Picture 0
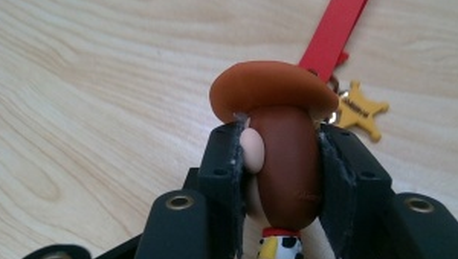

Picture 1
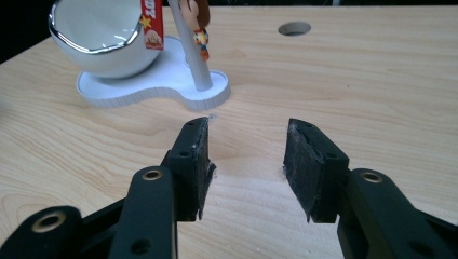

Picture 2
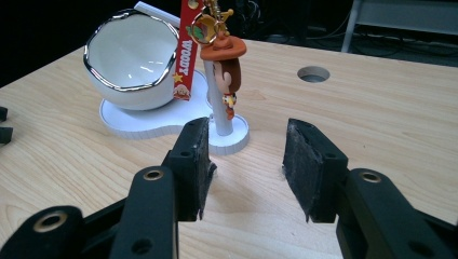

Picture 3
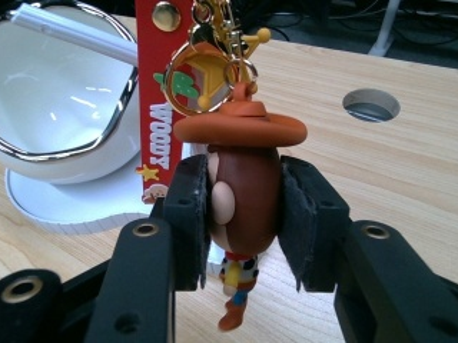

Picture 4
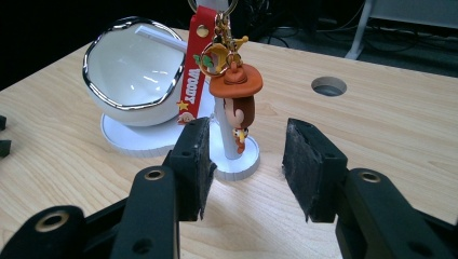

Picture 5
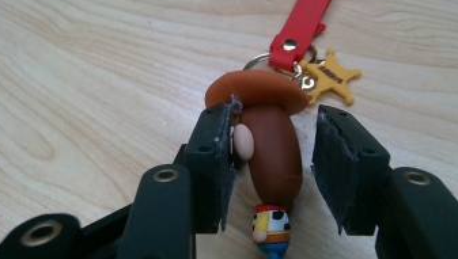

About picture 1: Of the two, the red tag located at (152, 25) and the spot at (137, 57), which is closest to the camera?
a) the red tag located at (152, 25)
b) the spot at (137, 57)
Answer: a)
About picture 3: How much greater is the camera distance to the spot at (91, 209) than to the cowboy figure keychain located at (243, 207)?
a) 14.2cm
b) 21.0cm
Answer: a)
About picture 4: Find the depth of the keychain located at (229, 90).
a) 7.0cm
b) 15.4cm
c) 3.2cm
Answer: b)
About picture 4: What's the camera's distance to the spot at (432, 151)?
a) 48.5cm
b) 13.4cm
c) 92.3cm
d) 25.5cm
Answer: d)
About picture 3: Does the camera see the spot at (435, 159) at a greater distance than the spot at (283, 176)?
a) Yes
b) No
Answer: a)
